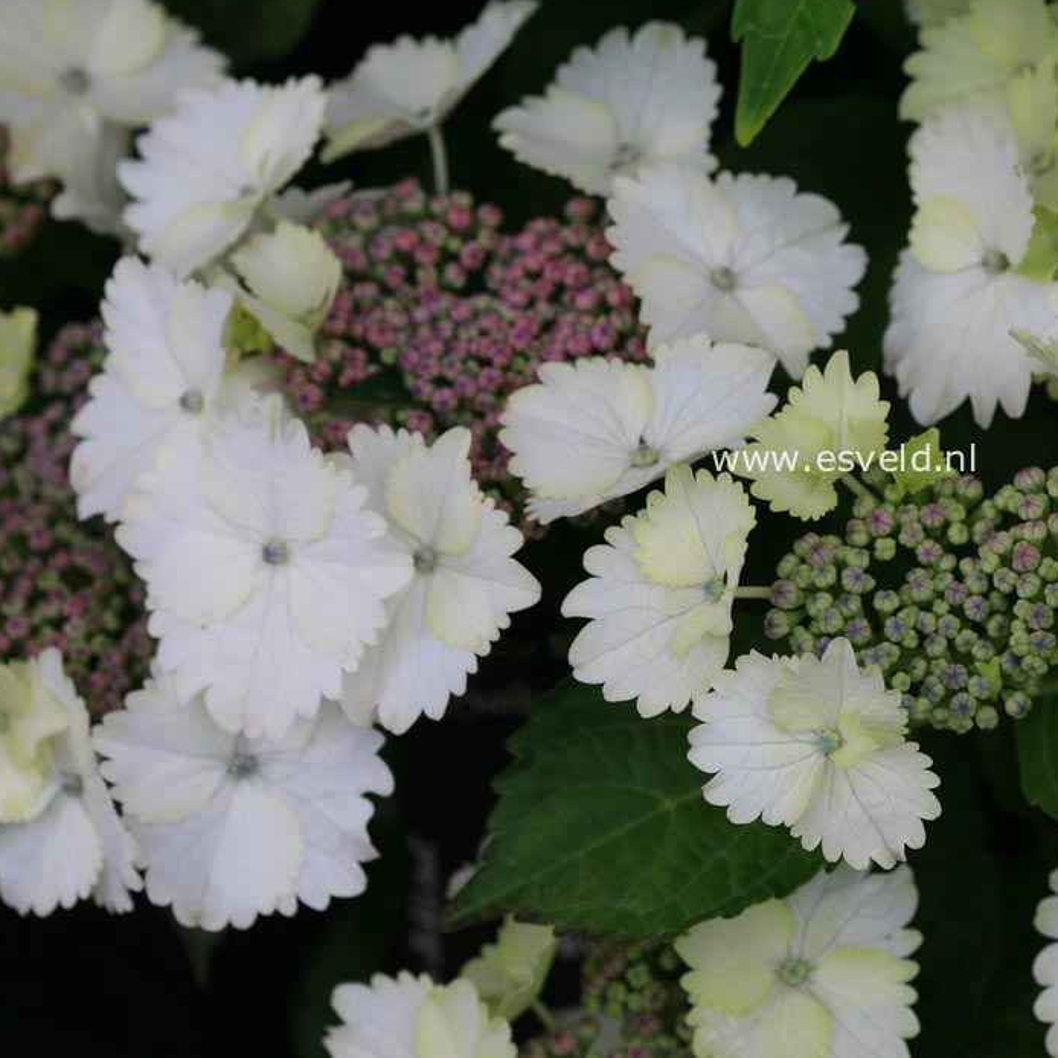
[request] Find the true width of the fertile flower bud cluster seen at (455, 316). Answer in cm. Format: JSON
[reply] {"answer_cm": 5.0}
